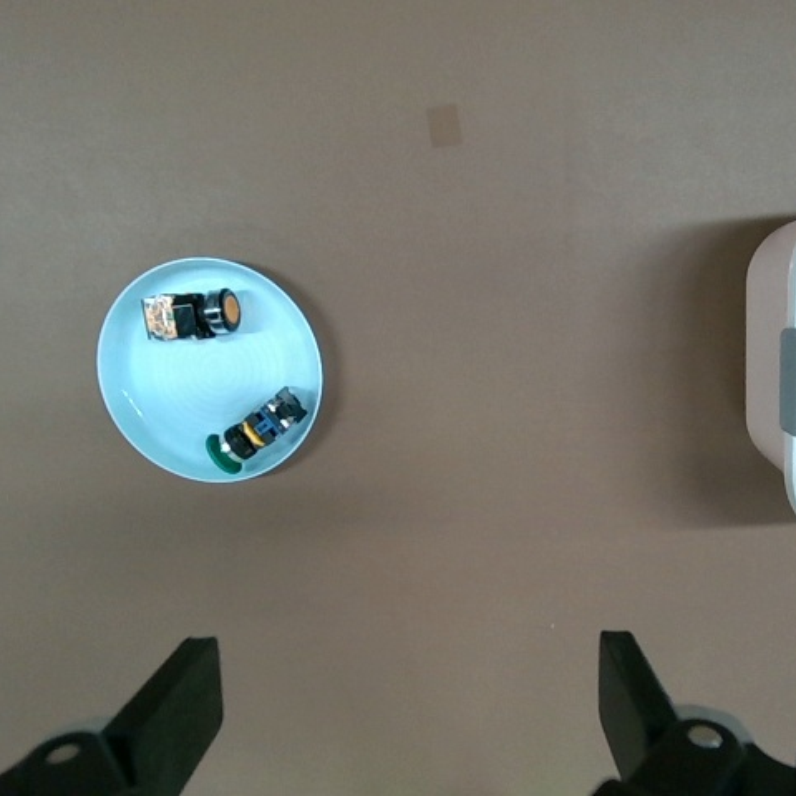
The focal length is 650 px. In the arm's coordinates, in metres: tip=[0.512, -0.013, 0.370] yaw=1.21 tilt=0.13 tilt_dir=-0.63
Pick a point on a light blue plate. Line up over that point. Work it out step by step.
Light blue plate: pixel (174, 393)
Spot straight below the gripper: (458, 382)
Gap right in the picture ~ -0.239 m
Gap up in the picture ~ -0.006 m
Picture right, in the arm's axes = (cos(yaw), sin(yaw)) = (cos(1.21), sin(1.21)) = (0.353, 0.936)
Picture up, in the arm's axes = (-sin(yaw), cos(yaw)) = (-0.936, 0.353)
Move = gap right * picture right + gap up * picture up = -0.239 * (0.353, 0.936) + (-0.006) * (-0.936, 0.353) = (-0.079, -0.226) m
Goal = tip + move = (0.512, -0.013) + (-0.079, -0.226) = (0.433, -0.239) m
Length of the move = sqrt((-0.079)**2 + (-0.226)**2) = 0.239 m
Lined up before moving (within 0.02 m)? 0.239 >= 0.02, so no
